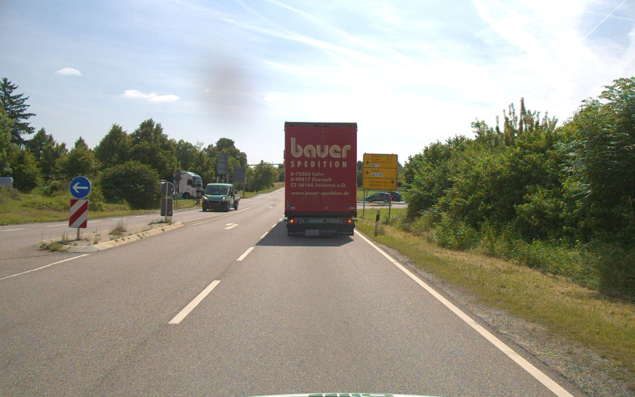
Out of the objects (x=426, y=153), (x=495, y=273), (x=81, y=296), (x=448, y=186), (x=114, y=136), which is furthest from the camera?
(x=114, y=136)

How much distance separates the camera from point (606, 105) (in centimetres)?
1085

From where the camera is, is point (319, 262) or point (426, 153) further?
point (426, 153)

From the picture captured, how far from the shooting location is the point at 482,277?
32.4ft

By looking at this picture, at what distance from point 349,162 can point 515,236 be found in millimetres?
6005

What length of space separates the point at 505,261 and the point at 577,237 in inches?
76.2

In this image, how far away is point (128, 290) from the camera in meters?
8.36

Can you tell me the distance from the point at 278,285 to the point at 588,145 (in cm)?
690

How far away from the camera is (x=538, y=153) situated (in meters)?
15.9

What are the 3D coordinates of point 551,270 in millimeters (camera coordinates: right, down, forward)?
(4996, 1564, 11647)

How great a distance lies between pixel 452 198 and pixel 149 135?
178 ft

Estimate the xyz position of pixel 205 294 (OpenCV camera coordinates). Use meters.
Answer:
(-1.78, 1.43, 8.08)

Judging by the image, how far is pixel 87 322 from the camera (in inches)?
246

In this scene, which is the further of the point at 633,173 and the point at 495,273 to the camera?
the point at 495,273

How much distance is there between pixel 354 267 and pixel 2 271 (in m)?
6.83

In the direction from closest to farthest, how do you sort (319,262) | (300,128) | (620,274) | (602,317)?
(602,317), (620,274), (319,262), (300,128)

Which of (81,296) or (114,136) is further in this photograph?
(114,136)

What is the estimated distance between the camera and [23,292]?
8.02 meters

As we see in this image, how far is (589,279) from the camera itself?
995cm

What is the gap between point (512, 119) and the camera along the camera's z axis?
30705 millimetres

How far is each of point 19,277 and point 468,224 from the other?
15.3 meters

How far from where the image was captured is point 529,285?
31.8 feet

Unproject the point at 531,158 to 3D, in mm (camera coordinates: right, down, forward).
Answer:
(6008, -996, 15359)
